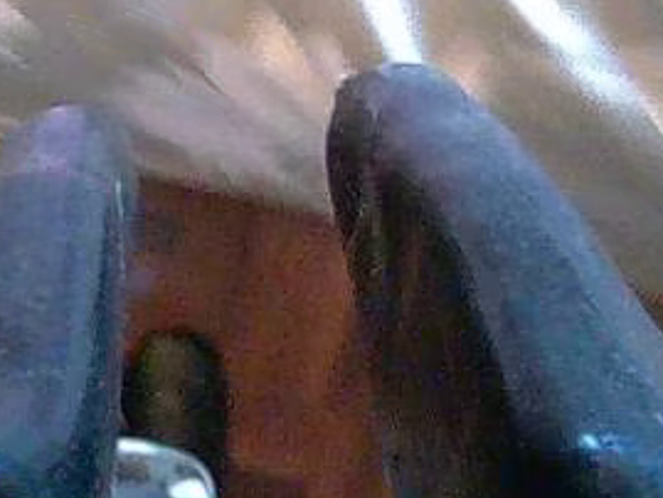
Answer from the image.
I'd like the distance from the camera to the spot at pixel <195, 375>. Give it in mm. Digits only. 665
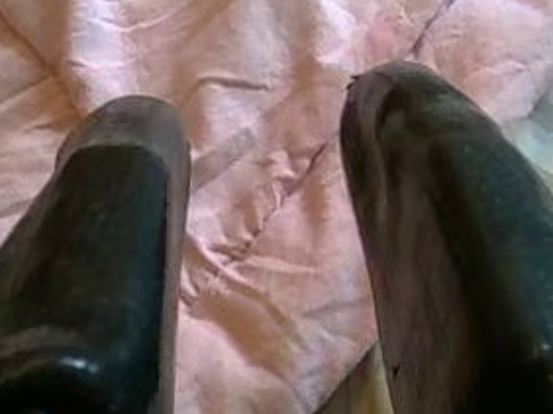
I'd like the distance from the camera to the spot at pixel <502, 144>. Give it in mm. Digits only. 83
